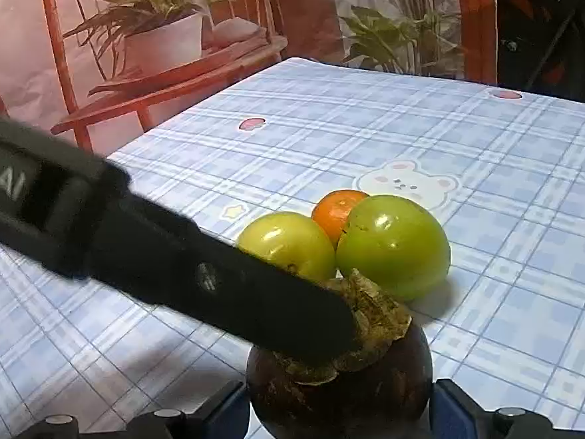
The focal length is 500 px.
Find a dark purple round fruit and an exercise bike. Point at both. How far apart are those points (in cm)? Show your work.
Dark purple round fruit: at (353, 415), depth ~ 11.8 cm
Exercise bike: at (578, 36), depth ~ 90.3 cm
Offset across the image ~ 73.9 cm
Depth offset = 90.3 - 11.8 = 78.5 cm
Distance = sqrt(offset across the image**2 + depth offset**2) = sqrt(73.9**2 + 78.5**2) = 107.8 cm
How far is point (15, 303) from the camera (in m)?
0.281
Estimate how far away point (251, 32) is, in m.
0.832
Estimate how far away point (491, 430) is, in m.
0.097
